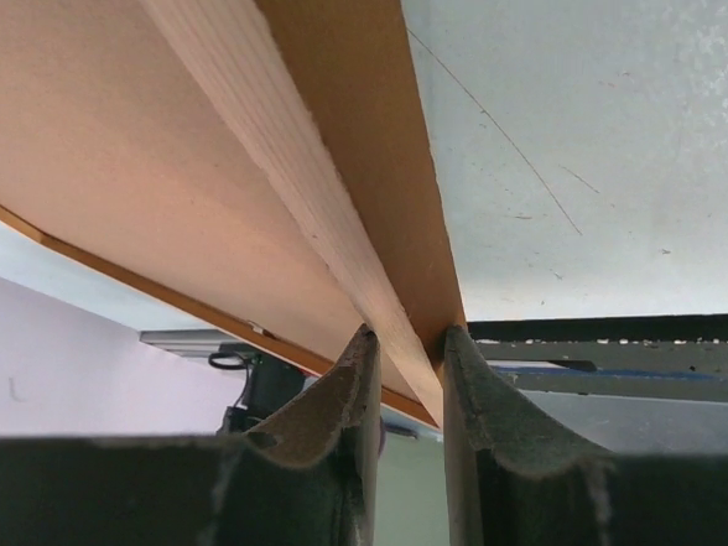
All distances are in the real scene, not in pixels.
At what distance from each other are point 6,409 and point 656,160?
2.647 ft

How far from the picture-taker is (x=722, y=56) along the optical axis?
12.8 cm

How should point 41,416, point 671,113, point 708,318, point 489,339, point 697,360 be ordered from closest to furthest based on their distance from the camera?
1. point 671,113
2. point 708,318
3. point 697,360
4. point 489,339
5. point 41,416

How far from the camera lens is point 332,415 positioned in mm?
85

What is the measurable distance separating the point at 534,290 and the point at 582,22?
0.180 m

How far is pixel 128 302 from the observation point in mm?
607

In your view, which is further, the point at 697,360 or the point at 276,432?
the point at 697,360

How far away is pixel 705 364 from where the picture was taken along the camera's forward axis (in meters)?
0.312

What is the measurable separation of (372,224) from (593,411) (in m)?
0.476

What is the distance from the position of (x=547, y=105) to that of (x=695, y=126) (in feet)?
0.147

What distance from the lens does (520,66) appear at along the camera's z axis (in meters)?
0.152

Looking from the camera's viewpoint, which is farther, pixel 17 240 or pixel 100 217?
pixel 17 240

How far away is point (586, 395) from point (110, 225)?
1.271 ft

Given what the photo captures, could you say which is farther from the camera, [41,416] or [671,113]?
[41,416]

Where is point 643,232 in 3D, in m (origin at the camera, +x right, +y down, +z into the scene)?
(0.116, -0.017, 0.210)

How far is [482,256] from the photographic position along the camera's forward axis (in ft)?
0.890

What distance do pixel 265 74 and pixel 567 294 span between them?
0.255 m

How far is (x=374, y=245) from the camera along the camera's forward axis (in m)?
0.092

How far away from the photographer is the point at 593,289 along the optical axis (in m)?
0.270

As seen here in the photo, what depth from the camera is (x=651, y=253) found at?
22.2 centimetres

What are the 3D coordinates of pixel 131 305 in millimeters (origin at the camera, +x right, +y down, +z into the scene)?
(-256, 36, 621)

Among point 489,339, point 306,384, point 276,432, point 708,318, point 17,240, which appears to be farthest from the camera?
point 306,384

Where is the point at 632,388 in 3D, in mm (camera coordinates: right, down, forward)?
(206, 89, 391)
